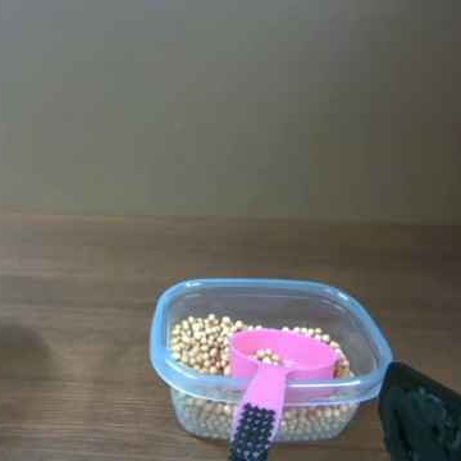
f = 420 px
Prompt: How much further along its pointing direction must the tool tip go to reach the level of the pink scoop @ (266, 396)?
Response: 9.4 cm.

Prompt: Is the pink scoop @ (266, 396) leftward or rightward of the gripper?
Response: Right.

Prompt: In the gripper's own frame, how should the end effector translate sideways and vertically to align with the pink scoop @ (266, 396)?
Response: Right by 4.5 cm; down by 10.3 cm.

